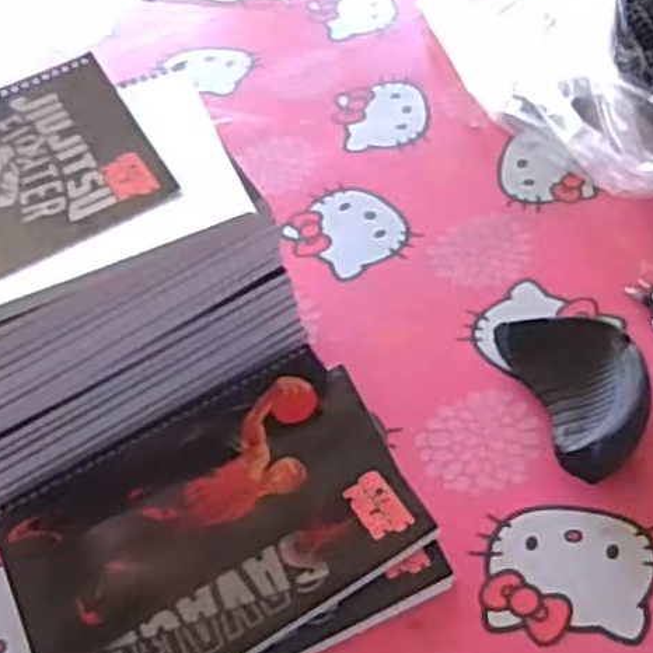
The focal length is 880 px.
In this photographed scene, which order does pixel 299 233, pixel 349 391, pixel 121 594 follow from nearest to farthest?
pixel 121 594 → pixel 349 391 → pixel 299 233

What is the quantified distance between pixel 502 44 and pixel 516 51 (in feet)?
0.06

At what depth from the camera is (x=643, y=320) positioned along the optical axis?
1.671 feet

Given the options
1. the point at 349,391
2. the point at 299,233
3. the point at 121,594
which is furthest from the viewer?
the point at 299,233

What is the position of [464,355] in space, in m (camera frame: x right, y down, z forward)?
(0.084, 0.017, 0.523)

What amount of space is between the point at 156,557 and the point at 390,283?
21.9 centimetres

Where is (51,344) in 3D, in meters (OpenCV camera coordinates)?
(-0.142, 0.009, 0.476)

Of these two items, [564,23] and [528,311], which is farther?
[564,23]

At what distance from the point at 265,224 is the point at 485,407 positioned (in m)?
0.16

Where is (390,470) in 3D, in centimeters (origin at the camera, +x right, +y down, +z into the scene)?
(3.5, 7.7, 47.2)

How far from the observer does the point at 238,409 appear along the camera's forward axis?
51.4 centimetres

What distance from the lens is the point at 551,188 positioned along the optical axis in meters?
0.59

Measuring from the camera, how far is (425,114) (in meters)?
0.67

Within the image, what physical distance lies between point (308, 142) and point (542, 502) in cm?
33.8

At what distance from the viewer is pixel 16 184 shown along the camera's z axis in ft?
1.66

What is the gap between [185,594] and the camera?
0.45 m

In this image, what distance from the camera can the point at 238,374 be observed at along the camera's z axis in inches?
20.88

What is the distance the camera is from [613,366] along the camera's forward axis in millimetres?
477

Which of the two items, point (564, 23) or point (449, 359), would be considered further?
point (564, 23)

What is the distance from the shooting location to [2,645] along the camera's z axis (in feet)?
1.52

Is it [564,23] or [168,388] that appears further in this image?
[564,23]

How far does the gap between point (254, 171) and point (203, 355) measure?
18.6cm

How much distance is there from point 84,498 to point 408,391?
18.8cm
